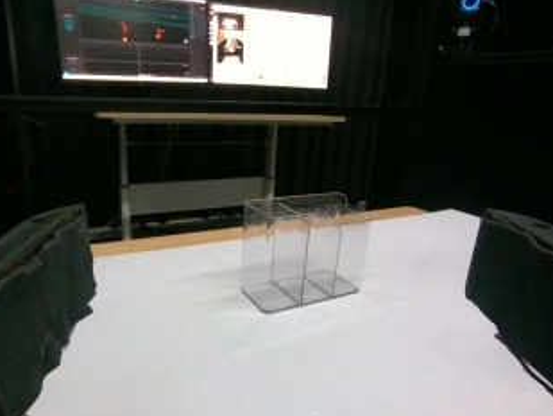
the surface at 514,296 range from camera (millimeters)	82
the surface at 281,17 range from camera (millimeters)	1741
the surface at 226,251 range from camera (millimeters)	530
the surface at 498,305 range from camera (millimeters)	86
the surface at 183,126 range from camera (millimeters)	2035
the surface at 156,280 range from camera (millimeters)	432
